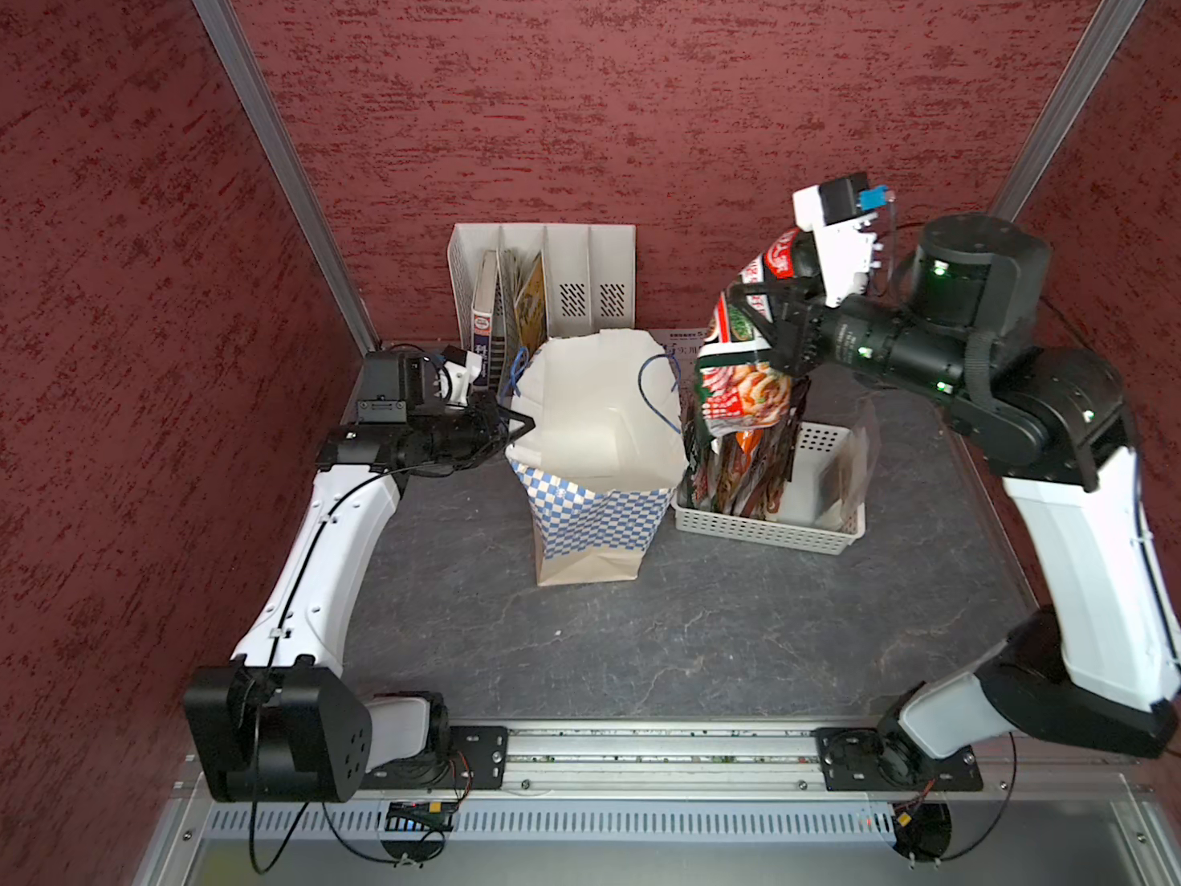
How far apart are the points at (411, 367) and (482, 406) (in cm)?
9.3
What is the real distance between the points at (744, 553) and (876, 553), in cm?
21.5
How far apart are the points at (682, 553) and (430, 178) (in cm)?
75.3
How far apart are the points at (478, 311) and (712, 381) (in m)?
0.515
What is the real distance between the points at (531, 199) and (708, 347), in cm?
61.7
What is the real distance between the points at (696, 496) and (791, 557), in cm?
18.2
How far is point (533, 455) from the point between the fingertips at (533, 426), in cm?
4.3
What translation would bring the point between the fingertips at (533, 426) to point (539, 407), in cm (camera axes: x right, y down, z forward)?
0.3, -2.4, 3.8
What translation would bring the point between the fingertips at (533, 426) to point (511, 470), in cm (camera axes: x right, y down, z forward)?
-1.9, 5.2, -5.1
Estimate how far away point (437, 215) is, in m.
1.040
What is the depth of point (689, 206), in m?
1.031
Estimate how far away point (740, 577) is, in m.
0.915
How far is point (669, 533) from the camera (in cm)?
96.5
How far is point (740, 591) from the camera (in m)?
0.903
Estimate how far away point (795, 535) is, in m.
0.904
